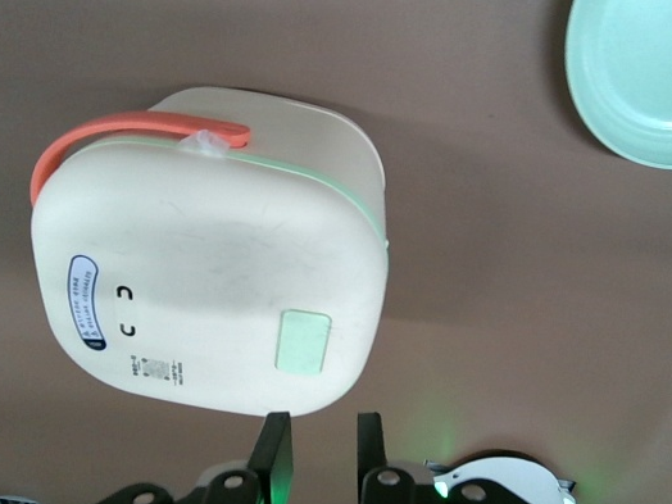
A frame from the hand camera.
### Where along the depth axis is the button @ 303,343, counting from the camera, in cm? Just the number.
26.3

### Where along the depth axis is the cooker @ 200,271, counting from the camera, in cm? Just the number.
24.5

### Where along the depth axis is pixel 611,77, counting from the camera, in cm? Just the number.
33.7

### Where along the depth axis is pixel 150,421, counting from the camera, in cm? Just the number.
60.3

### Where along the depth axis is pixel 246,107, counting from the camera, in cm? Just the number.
32.0

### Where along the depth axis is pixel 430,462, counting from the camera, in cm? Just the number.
59.3

